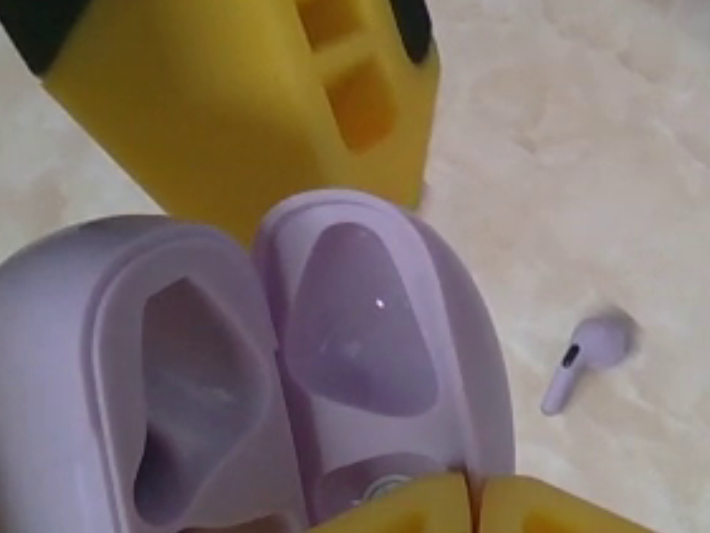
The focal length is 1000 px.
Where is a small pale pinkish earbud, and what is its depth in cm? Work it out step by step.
Pixel: (605, 339)
Endpoints: (551, 382), (630, 318)
Apparent size = √((630 − 551)² + (382 − 318)²) = 102 px
Physical size ≈ 3.2 cm
Depth = focal length × physical size / apparent size = 1000 × 3.2 / 102 = 31.4 cm
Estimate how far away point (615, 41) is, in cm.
34.5
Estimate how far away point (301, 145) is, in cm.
11.5
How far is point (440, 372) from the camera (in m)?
0.10
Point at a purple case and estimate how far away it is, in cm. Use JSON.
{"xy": [165, 397], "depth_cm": 9.1}
